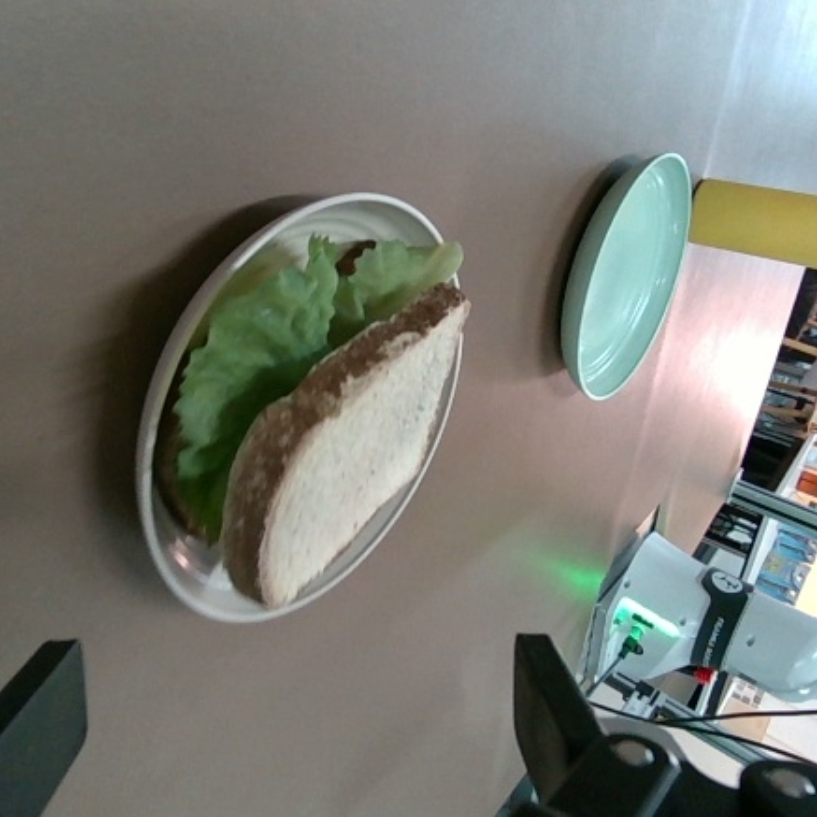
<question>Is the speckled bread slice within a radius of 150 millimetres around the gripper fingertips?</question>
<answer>yes</answer>
